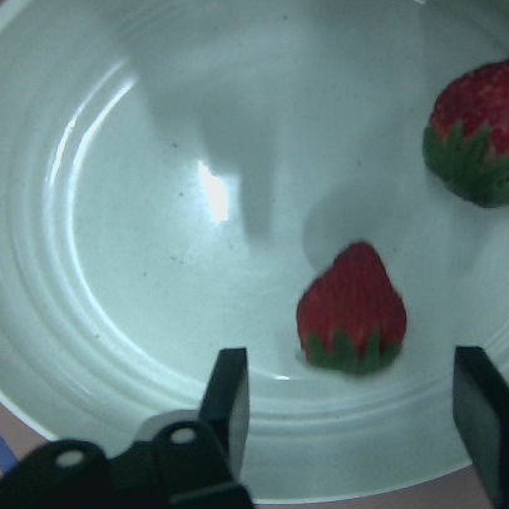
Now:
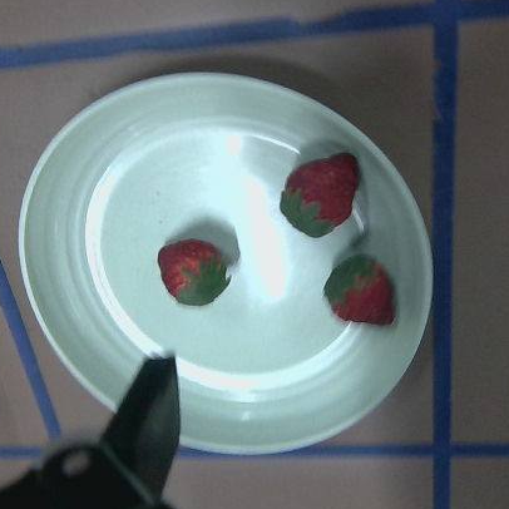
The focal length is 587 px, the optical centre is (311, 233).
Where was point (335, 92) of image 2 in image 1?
out of view
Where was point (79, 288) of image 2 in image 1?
[44, 310]
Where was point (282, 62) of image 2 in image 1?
out of view
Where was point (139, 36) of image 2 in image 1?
out of view
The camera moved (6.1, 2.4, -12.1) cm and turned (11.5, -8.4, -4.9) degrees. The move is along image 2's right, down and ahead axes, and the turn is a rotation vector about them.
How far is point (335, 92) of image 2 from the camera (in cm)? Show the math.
Same point in image 1: out of view, so can't triangulate
Depth ≈ 25.2 cm
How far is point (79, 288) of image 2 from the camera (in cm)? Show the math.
Same point in image 1: (44, 310)
Lens distortion: small
Without the rotation = (44, 310) rotated by (-11.5, 8.4, 4.9) degrees = (123, 407)
Disparity in y = 407 − 288 = 119 px
Pixels from centre = 407 − 233 = 174 px
Depth = (focal length × move down − pixels from centre × move ahead) ÷ disparity = (587 × 2.4 − 174 × (-12.1)) ÷ 119 = (1408.8 − (-2105.4)) ÷ 119 = 3514.2 ÷ 119 = 29.5 cm
